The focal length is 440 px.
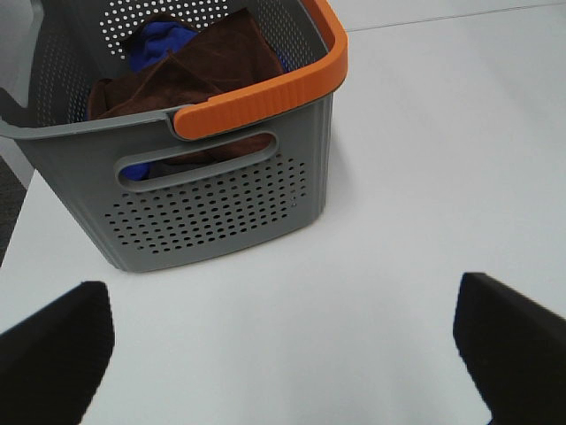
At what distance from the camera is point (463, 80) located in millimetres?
604

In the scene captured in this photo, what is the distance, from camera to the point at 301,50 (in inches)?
17.93

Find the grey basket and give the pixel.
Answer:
[220, 212]

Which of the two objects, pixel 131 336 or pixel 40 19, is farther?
pixel 40 19

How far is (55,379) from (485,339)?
9.8 cm

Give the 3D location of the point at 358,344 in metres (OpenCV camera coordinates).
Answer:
(0.065, 0.127, 0.368)

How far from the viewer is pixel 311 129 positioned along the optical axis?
34.2 centimetres

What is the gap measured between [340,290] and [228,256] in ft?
0.381

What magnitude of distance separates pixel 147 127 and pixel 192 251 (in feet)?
0.524

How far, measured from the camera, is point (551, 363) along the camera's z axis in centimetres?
8.4

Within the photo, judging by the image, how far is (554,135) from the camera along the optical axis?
51.9 centimetres

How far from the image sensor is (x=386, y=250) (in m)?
0.429

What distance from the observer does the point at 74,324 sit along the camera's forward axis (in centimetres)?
10.0

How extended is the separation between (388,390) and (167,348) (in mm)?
186

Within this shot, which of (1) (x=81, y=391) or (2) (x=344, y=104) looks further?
(2) (x=344, y=104)

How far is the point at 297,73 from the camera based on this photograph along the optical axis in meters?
0.299

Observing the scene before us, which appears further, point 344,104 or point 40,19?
point 344,104

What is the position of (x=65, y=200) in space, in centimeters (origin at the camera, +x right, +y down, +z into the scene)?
(-16.4, 0.6, 33.4)

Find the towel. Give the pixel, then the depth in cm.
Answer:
(190, 84), 50.6 cm
